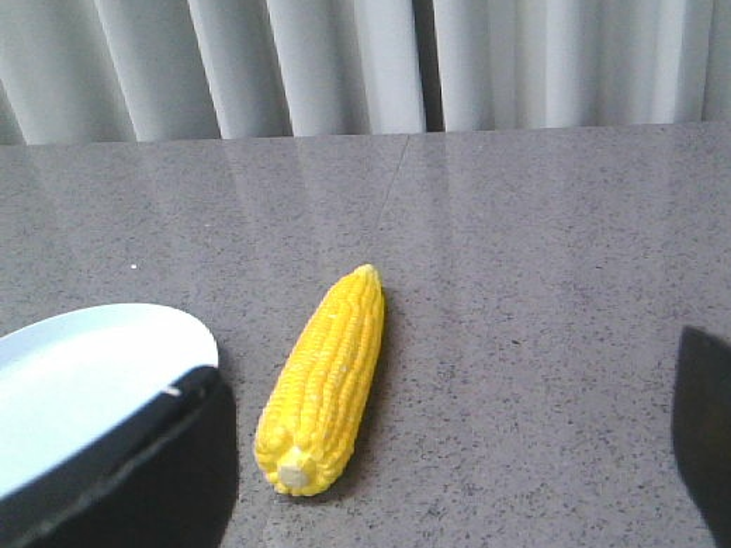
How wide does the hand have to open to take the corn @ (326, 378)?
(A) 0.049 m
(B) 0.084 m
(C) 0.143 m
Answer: A
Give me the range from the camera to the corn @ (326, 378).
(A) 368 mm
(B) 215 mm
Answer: A
